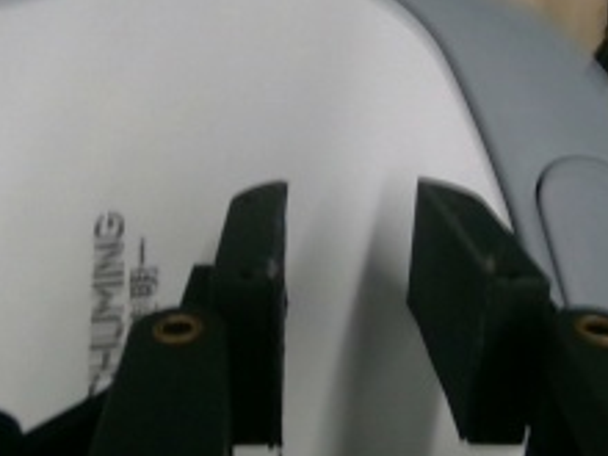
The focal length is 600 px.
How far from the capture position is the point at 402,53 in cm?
13.7

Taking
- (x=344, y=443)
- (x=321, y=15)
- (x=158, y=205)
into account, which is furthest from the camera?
(x=321, y=15)

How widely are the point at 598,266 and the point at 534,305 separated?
51mm

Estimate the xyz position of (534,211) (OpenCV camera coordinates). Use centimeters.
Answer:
(4.6, -0.3, 11.9)

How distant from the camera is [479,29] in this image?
0.450ft

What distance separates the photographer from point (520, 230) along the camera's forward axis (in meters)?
0.118

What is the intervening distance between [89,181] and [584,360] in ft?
0.307

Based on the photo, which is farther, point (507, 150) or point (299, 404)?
point (507, 150)

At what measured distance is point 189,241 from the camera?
4.29 inches

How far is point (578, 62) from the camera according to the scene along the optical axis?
13.6 centimetres

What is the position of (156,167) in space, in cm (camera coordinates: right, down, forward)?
(-3.0, -1.2, 12.0)

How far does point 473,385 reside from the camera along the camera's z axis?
0.255 ft

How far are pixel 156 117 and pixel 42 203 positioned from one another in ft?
0.096

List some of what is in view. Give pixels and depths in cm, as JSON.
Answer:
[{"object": "oval lid button", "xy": [603, 236], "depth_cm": 11.8}]

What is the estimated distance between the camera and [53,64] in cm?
13.8

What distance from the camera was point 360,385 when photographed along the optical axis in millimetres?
96

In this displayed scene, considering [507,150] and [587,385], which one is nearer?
[587,385]
